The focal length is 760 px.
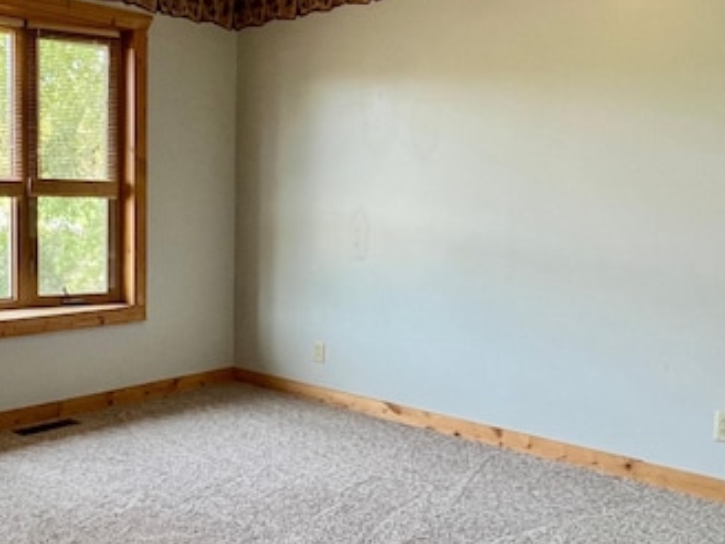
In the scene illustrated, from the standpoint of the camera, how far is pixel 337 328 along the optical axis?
179 inches

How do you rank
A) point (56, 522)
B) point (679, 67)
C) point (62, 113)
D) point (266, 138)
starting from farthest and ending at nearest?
1. point (266, 138)
2. point (62, 113)
3. point (679, 67)
4. point (56, 522)

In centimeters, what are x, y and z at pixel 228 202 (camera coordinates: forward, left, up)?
(492, 89, 46)

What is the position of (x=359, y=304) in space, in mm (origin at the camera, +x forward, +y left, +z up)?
(4442, 37, -184)

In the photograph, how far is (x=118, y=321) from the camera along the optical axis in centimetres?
428

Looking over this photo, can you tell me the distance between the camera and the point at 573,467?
3693mm

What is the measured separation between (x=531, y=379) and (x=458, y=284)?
587mm

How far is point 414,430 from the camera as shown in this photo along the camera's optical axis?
163 inches

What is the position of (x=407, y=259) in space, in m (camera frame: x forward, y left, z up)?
(4.23, -0.23, 0.07)

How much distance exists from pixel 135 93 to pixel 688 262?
2972 millimetres

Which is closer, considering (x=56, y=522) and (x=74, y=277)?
(x=56, y=522)

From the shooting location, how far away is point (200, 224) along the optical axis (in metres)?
4.74

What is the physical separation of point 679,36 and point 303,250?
226 cm

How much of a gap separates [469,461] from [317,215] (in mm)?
1692

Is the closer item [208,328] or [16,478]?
[16,478]

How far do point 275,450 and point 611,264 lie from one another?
1762 millimetres

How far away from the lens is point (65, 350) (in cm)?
403

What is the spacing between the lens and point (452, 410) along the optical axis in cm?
411

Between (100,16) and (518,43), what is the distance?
2239 mm

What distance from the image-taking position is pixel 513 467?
3.63 m

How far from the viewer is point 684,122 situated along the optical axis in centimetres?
338

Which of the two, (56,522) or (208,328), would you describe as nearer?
(56,522)

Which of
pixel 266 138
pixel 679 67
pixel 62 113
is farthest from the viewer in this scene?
pixel 266 138
